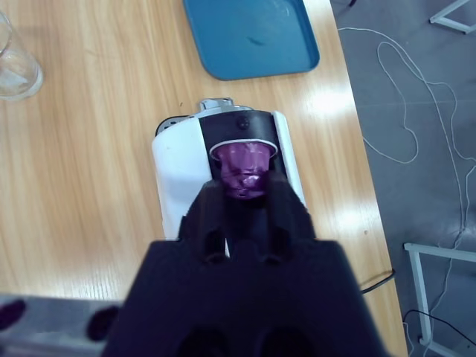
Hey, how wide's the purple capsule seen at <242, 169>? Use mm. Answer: 25 millimeters, roughly.
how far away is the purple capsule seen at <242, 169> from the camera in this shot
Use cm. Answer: The camera is 10.8 centimeters from the purple capsule seen at <242, 169>.
